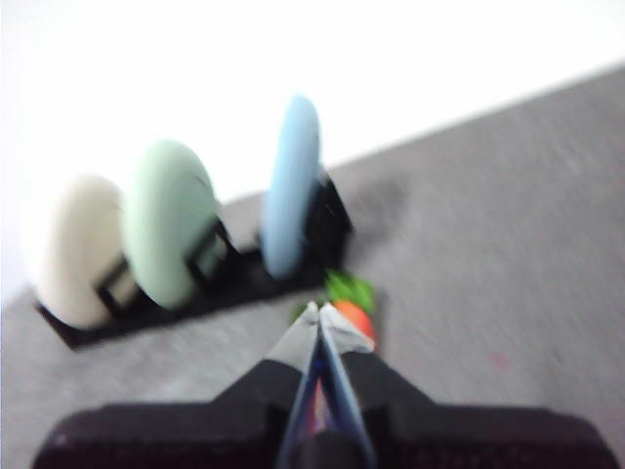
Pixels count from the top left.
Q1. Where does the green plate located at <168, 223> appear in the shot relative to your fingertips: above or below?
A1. Above.

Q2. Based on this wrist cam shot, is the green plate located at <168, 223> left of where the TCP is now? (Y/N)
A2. Y.

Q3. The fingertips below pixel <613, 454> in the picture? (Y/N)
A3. N.

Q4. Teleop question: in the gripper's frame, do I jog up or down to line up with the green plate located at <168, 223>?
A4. Down.

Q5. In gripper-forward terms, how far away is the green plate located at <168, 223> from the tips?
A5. 30.5 centimetres.

